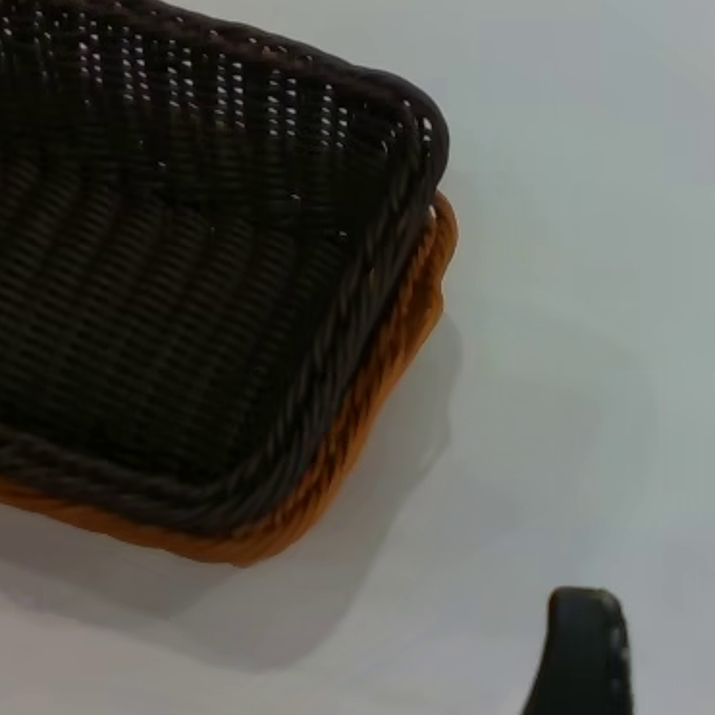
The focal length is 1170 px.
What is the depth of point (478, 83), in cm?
66.7
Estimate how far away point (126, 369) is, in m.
0.54
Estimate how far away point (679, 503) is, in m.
0.52
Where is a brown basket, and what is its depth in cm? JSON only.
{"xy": [145, 214], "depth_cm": 58.7}
